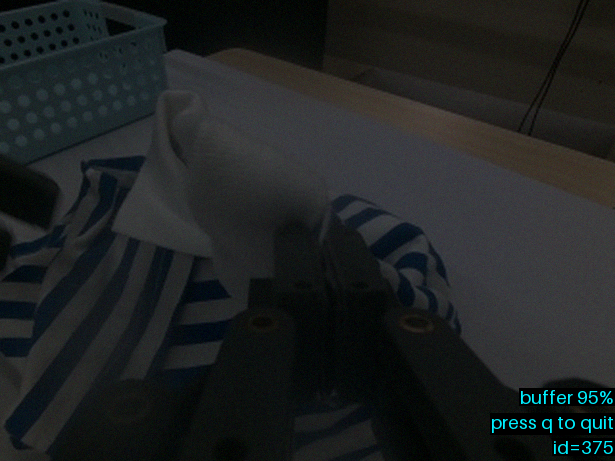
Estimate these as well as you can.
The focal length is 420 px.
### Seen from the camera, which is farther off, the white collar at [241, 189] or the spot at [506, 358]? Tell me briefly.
the spot at [506, 358]

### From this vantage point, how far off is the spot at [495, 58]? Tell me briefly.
The depth is 1280 millimetres.

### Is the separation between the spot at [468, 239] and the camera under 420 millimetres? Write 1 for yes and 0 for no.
1

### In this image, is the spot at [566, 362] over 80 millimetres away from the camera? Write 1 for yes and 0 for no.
1

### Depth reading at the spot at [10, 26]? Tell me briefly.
It's about 445 millimetres away.

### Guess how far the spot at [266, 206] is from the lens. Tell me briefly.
112 millimetres, roughly.

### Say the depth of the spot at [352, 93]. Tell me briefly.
About 492 millimetres.

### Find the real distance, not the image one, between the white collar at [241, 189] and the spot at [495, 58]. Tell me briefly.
Around 1395 millimetres, point to point.

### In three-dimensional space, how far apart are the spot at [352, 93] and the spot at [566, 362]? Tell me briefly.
Looks like 368 millimetres.

